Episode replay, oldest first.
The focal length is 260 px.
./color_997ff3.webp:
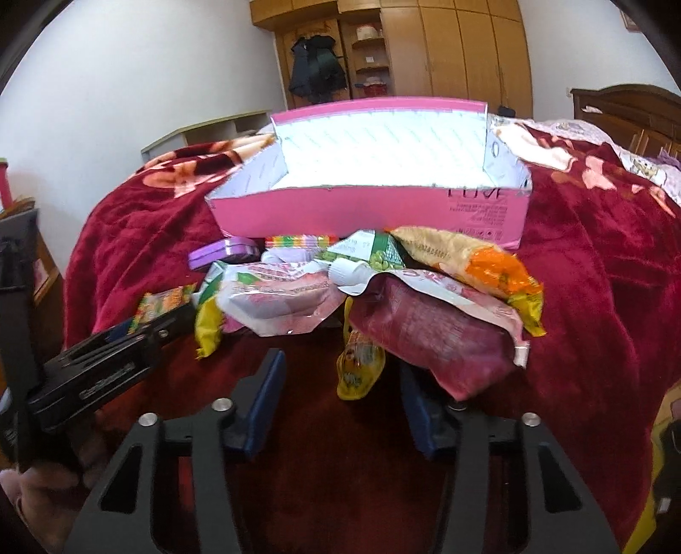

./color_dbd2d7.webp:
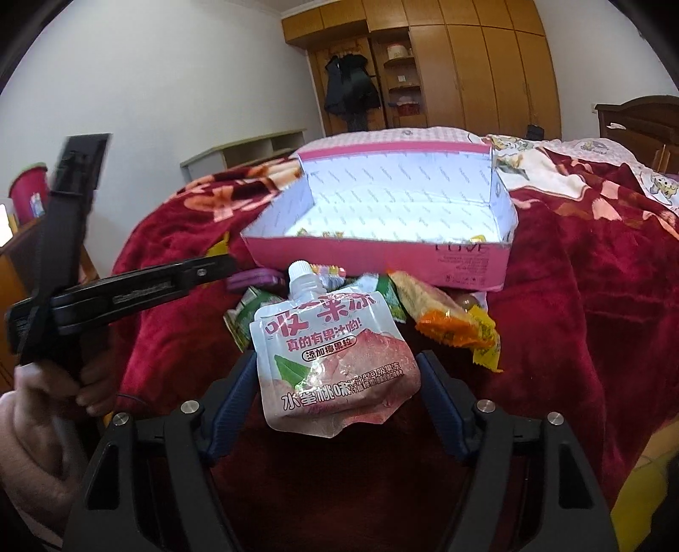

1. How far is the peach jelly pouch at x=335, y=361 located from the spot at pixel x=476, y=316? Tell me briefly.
Somewhere around 108 mm.
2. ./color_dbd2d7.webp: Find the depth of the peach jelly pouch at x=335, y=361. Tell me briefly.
Somewhere near 108 mm.
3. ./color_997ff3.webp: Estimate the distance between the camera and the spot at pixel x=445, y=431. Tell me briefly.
Somewhere near 65 mm.
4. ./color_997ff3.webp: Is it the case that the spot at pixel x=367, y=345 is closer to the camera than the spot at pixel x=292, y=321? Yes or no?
yes
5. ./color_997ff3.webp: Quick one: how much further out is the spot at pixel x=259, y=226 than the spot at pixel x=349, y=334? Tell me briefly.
Just about 88 mm.
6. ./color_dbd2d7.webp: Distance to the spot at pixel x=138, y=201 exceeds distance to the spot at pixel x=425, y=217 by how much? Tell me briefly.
848 mm more distance.
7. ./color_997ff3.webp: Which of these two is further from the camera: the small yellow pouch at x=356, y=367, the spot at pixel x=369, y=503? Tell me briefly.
The small yellow pouch at x=356, y=367, I'd say.
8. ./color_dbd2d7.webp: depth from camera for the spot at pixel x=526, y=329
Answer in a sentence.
The spot at pixel x=526, y=329 sits about 148 mm away.
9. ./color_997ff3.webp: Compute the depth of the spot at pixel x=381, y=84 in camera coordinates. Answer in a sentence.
It's 2344 mm away.
